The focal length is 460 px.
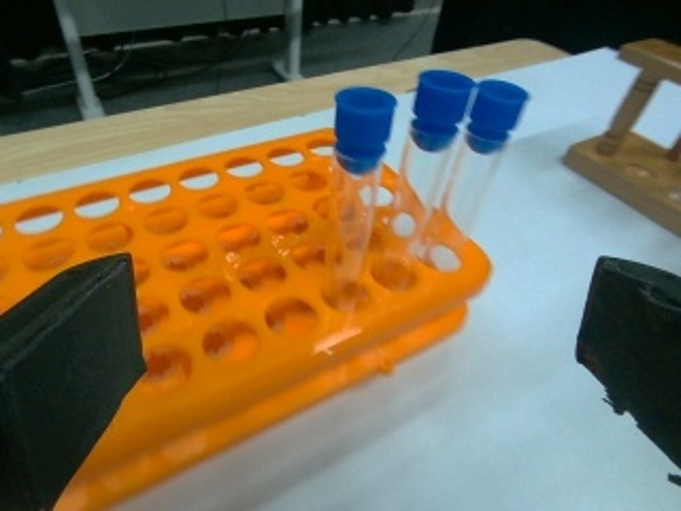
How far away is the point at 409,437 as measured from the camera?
0.183 metres

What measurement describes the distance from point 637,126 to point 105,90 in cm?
172.1

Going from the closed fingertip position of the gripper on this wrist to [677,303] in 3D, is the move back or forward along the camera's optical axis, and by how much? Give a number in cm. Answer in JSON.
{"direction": "back", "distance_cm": 4.3}

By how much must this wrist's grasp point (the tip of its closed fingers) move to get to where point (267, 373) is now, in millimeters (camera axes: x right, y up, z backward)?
(-27, -30, -32)

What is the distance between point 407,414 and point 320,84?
353 millimetres

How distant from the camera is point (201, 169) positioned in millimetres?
218

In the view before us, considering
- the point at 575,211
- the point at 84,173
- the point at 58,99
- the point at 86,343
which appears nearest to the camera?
the point at 86,343

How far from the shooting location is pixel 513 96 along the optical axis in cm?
14.4

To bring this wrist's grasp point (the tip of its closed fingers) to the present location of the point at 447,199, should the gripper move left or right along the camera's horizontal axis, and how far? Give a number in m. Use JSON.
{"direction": "right", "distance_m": 0.036}

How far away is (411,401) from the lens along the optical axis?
19.5 cm

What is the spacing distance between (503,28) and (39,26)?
1.644 metres

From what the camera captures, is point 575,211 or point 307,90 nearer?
point 575,211

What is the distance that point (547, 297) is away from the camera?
0.248 metres

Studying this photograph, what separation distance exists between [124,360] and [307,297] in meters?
0.094

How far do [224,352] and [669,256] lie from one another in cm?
26.9

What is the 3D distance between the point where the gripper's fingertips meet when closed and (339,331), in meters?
0.049

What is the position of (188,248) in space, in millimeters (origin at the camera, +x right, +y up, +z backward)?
(-61, 3, -180)

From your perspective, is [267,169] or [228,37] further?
[228,37]

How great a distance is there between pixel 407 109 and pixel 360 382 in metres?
0.259

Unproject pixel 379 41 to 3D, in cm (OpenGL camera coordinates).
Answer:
(18.5, 102.4, -222.2)

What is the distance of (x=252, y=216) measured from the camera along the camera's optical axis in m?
0.195

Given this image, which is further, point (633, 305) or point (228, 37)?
point (228, 37)

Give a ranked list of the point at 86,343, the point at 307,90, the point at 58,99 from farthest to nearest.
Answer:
1. the point at 58,99
2. the point at 307,90
3. the point at 86,343

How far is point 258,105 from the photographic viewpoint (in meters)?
0.410

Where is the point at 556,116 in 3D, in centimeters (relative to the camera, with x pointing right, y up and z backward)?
(18.5, 12.0, -40.6)

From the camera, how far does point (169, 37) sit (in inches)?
74.98

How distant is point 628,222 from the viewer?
30.4 centimetres
